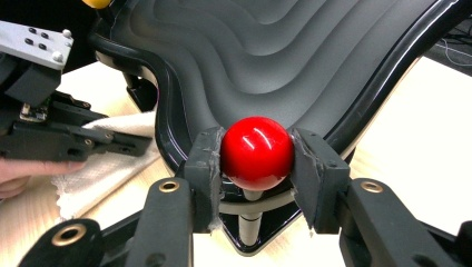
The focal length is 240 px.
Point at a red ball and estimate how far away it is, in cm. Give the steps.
Location: (256, 142)
Edges: (257, 117), (257, 190)
Size in the image = 190 - 117 = 73 px
True size ≈ 2.9 cm
Distance from the camera = focal length · true size / size in the image = 240 · 2.9 / 73 = 9.5 cm
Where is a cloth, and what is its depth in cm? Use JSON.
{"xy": [86, 186], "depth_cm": 23.7}
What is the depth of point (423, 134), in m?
0.282
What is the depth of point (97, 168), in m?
0.240
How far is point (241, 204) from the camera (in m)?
0.125
